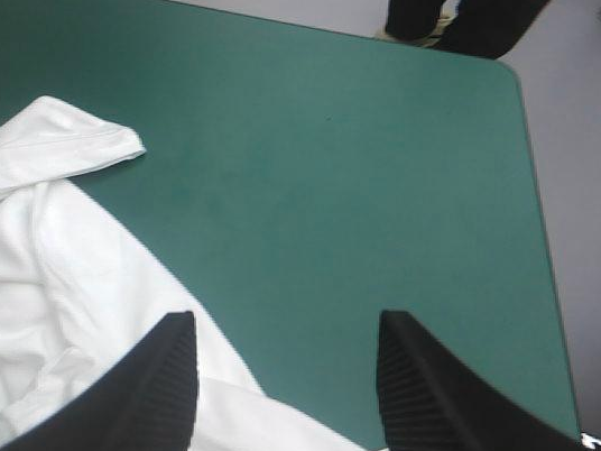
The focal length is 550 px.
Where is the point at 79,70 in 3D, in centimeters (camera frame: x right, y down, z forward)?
(-23.9, -16.7, 58.6)

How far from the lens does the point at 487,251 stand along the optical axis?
0.55 meters

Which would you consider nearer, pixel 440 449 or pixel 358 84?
pixel 440 449

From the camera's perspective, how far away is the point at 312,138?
58.8 cm

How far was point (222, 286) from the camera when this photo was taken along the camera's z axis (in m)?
0.49

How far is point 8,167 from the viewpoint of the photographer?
45.8cm

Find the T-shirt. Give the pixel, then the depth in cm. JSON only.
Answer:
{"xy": [45, 266], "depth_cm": 46.5}

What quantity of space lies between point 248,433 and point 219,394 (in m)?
0.04

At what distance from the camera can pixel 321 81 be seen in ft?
2.08

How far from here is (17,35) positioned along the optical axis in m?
0.60

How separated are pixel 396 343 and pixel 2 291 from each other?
0.43m

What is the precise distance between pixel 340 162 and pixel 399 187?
6.6 cm

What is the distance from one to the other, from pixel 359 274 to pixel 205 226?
0.491 feet

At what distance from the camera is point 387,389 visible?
11.4 cm

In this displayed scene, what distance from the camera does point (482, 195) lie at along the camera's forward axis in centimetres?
58.5

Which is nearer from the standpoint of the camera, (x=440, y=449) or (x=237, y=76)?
(x=440, y=449)

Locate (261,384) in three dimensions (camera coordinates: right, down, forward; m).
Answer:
(-0.031, 0.128, 0.452)

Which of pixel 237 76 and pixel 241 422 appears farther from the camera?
pixel 237 76
